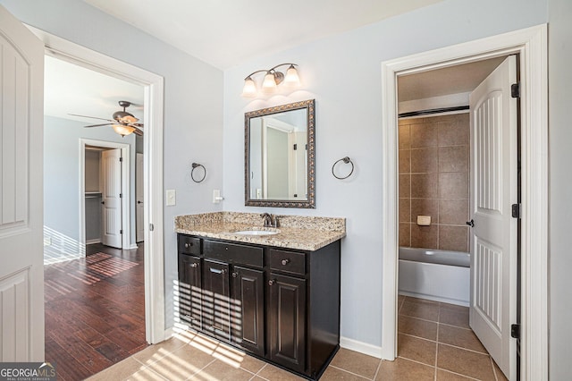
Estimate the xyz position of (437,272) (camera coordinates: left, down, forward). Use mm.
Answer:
(-1603, 866, 2885)

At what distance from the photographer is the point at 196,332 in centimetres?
227

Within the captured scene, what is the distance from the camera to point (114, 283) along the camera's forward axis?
3402 millimetres

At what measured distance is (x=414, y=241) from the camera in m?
3.70

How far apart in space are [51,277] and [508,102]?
5.19 m

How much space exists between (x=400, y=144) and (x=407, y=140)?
4.3 inches

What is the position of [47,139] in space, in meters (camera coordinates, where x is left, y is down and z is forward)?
(3.81, -0.82, 4.36)

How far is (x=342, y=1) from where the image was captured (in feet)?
5.68

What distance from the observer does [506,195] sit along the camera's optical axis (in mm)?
1743

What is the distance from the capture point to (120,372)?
5.85 ft

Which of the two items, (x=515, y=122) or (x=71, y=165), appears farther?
(x=71, y=165)

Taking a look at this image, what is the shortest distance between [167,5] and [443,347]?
309 cm

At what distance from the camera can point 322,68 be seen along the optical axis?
2.17 meters

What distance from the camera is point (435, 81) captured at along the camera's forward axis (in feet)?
9.46

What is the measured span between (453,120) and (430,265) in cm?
185

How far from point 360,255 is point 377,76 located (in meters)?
1.30

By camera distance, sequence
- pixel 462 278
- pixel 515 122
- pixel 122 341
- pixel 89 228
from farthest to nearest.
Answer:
pixel 89 228
pixel 462 278
pixel 122 341
pixel 515 122

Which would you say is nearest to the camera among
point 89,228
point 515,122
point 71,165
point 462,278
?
point 515,122

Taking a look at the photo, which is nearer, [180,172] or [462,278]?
[180,172]

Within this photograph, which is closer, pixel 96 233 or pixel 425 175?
pixel 425 175

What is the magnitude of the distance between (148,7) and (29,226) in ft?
4.87

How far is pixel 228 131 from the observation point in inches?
106

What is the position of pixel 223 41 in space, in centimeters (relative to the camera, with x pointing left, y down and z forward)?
(50, -120, 221)
